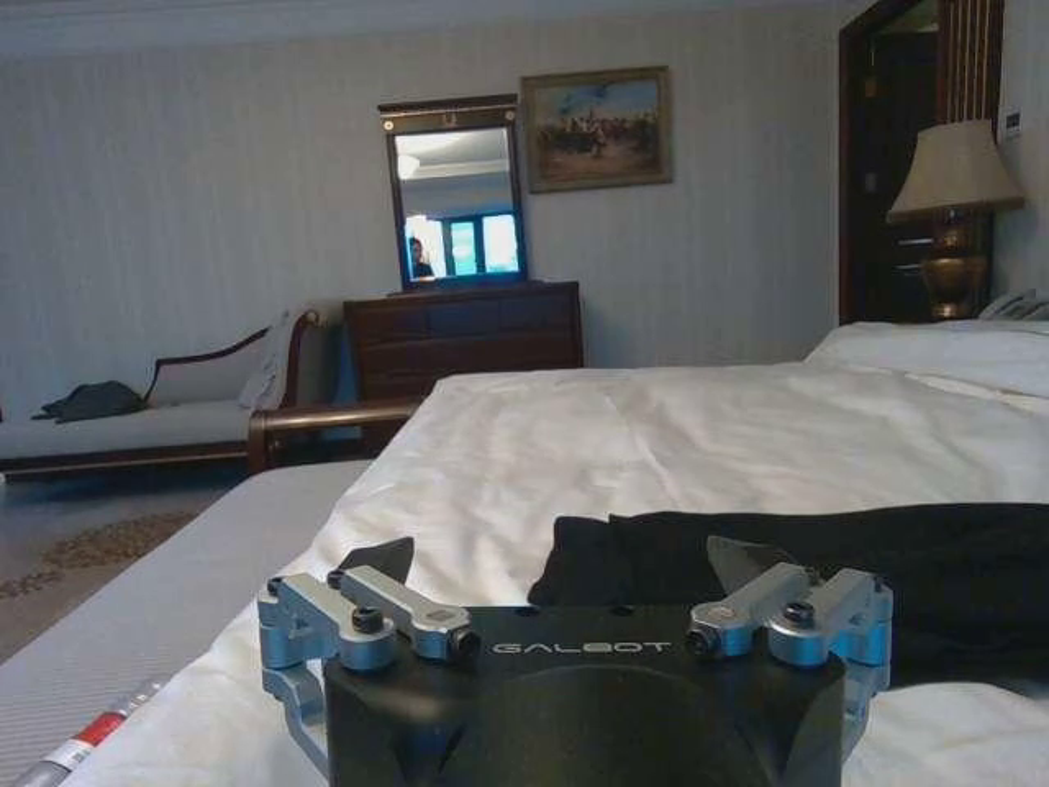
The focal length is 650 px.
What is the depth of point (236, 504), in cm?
142.3
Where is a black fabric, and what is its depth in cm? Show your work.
Location: (100, 400)
Edges: (42, 408), (136, 395)
Apparent span = √((136 − 42)² + (408 − 395)²) = 95 px
Physical span ≈ 49.1 cm
Distance = focal length × physical span ÷ apparent span = 650 × 49.1 ÷ 95 = 335.9 cm
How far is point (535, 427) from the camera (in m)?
1.084
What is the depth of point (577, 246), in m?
3.650
